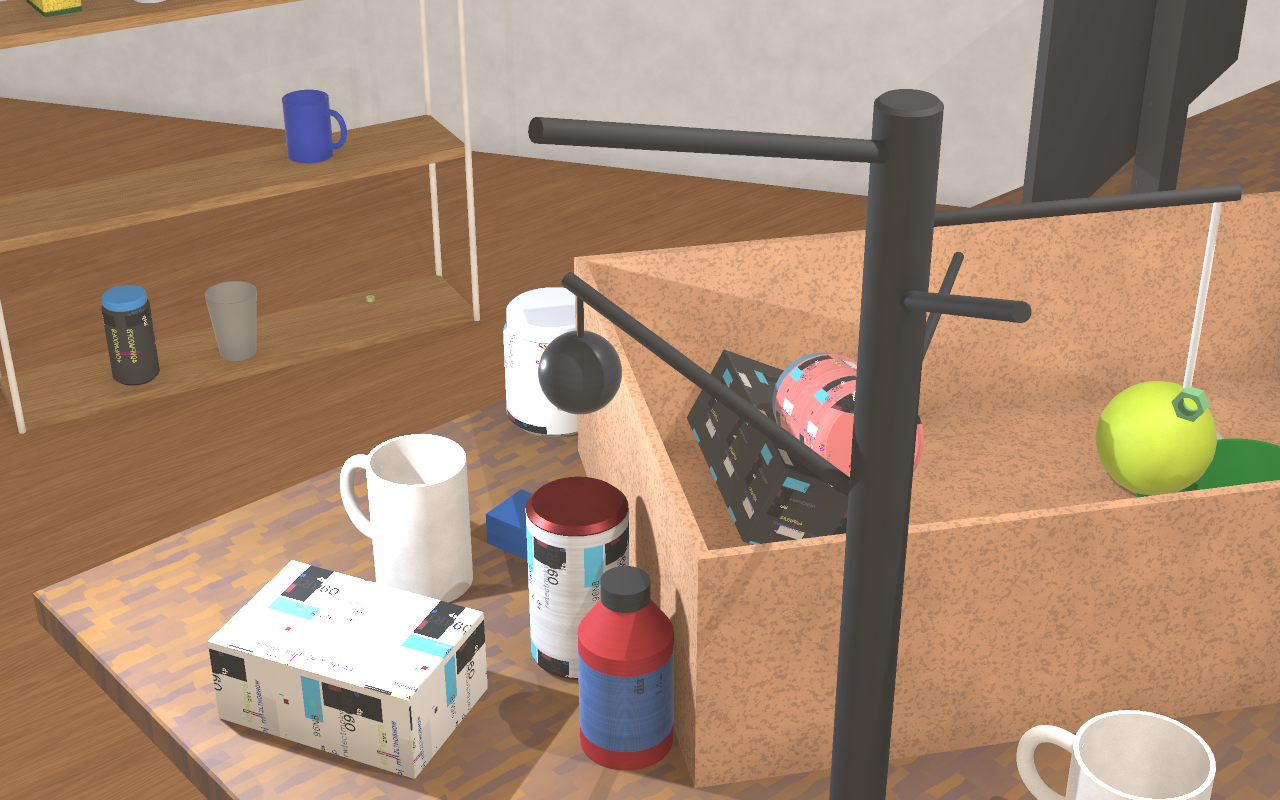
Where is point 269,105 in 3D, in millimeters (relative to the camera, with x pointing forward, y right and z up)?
(3909, -777, 618)

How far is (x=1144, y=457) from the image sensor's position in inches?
47.20

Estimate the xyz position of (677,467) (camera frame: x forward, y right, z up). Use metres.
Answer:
(1.449, 0.029, -0.052)

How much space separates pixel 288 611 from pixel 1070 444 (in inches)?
25.29

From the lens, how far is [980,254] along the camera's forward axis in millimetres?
1454

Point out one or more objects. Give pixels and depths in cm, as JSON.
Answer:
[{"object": "nut", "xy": [1186, 411], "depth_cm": 81.3}, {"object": "mug", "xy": [1124, 759], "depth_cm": 108.9}]

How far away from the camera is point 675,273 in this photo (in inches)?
55.37

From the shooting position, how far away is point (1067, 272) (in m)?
1.479

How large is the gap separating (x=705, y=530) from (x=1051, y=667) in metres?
0.312

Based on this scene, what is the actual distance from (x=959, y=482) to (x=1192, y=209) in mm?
291

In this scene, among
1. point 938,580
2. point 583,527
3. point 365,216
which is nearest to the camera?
point 938,580

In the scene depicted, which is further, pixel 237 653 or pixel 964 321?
pixel 964 321

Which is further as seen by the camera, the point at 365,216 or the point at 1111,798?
the point at 365,216

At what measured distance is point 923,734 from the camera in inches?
45.47

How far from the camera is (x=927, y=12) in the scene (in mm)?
3414

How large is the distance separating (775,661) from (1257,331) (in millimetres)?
656

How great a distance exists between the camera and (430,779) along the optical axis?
1.145 metres

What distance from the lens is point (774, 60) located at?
11.624ft
